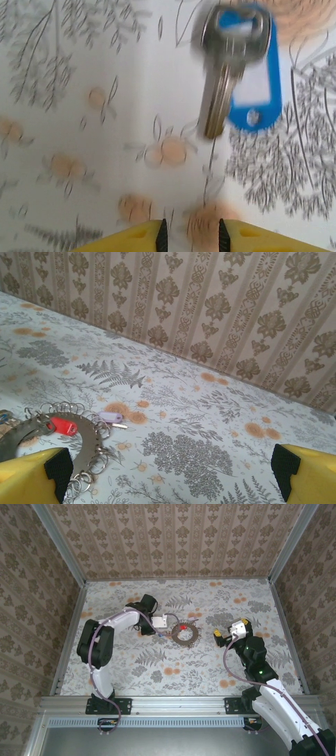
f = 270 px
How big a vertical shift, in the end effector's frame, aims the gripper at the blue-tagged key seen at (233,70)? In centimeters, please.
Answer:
Up: 4.7 centimetres.
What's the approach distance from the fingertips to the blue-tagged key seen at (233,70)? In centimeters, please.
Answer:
3.7 centimetres.
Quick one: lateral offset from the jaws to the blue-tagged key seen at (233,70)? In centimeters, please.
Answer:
Right: 1.6 centimetres.
